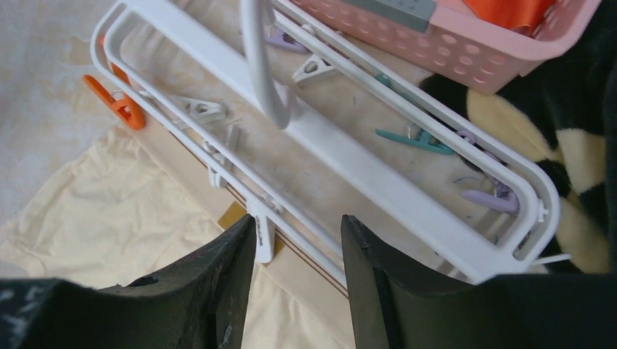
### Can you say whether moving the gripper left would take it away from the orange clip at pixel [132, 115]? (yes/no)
no

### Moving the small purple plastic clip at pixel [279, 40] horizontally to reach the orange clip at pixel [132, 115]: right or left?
left

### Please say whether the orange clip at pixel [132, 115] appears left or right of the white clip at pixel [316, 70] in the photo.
left

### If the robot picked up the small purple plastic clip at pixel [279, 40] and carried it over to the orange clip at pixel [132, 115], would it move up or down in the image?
down

